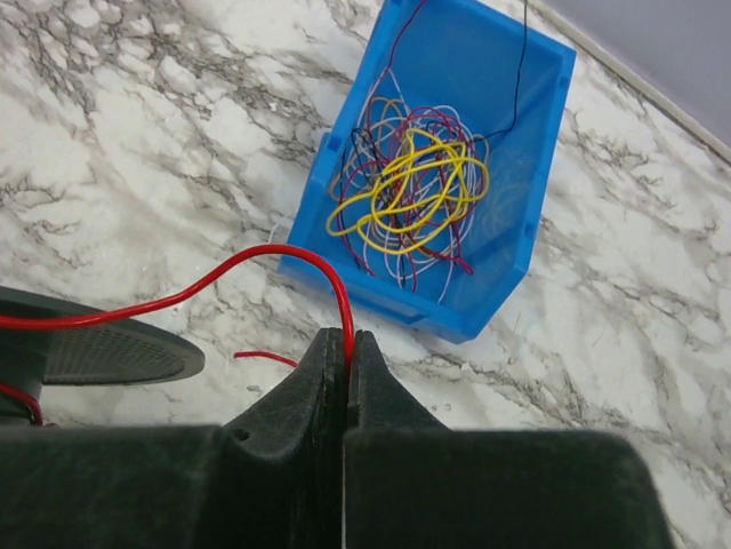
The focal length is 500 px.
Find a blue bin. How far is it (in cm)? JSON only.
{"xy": [460, 42], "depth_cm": 40.7}
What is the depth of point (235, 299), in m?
0.381
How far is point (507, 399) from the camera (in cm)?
41.6
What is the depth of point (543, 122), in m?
0.376
